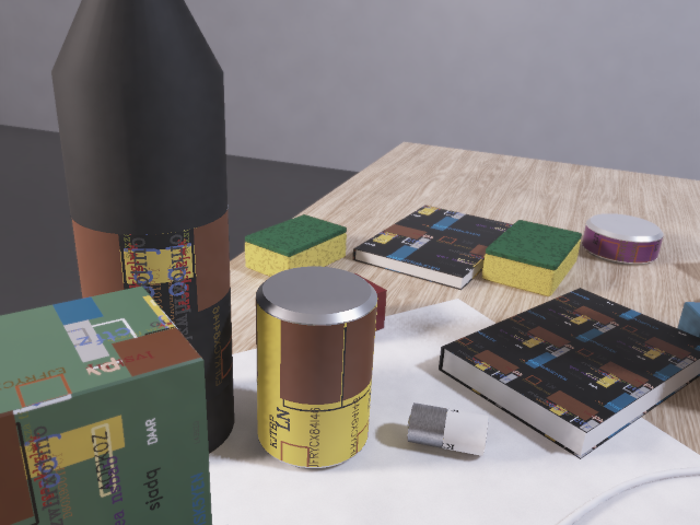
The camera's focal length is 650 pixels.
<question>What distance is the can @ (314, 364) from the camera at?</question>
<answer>37.3 cm</answer>
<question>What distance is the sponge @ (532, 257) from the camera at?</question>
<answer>65.3 cm</answer>
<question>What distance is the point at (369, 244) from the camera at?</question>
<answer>72.1 cm</answer>
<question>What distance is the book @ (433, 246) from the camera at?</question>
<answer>72.4 cm</answer>
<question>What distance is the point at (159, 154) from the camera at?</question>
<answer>32.8 cm</answer>
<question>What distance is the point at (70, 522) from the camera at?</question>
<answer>20.9 cm</answer>
